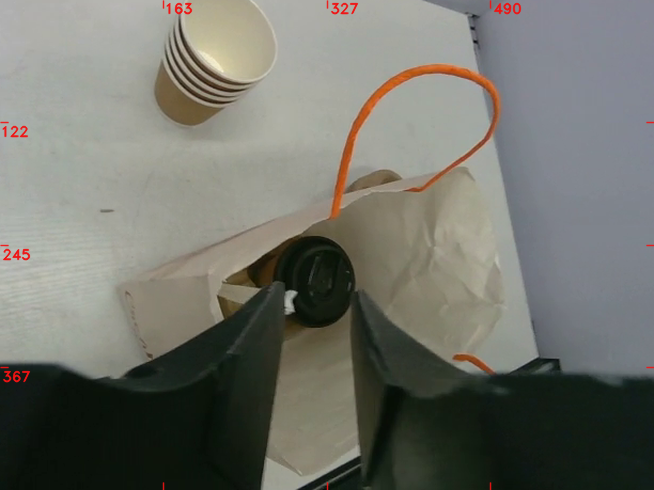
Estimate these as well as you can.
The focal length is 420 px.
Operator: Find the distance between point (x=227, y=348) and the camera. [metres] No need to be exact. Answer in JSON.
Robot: {"answer_m": 0.09}
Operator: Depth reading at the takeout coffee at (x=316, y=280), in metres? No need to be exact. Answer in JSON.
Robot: {"answer_m": 0.40}
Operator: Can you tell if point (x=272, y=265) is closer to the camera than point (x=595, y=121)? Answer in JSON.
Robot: {"answer": true}
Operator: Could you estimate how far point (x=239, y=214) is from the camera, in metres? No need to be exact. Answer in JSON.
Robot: {"answer_m": 0.50}
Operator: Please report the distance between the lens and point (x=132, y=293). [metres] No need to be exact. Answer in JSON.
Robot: {"answer_m": 0.35}
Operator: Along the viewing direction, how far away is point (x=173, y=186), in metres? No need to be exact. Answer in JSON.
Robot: {"answer_m": 0.46}
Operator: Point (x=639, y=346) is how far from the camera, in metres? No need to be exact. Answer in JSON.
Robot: {"answer_m": 0.72}
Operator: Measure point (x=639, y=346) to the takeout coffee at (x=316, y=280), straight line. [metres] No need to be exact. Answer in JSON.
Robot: {"answer_m": 0.66}
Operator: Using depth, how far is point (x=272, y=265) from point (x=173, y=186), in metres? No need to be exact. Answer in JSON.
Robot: {"answer_m": 0.15}
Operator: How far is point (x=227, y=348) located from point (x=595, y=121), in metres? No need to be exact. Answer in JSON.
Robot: {"answer_m": 0.86}
